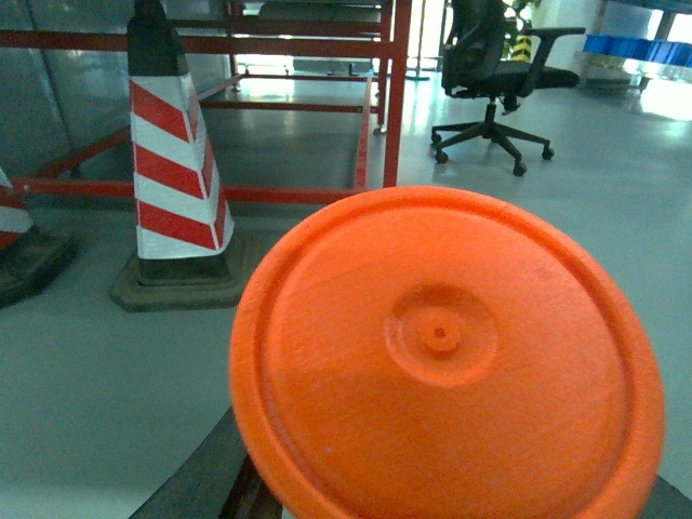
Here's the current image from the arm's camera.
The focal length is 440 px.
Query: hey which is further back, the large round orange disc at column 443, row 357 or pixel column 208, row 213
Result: That's pixel column 208, row 213.
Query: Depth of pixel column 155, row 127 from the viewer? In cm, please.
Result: 95.8 cm.
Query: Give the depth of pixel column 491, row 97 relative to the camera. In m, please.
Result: Looks like 2.098 m.
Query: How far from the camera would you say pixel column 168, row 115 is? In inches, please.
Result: That's 37.5 in.
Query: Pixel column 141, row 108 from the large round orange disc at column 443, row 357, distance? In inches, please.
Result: roughly 41.6 in
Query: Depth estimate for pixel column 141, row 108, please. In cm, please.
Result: Depth: 94.1 cm.
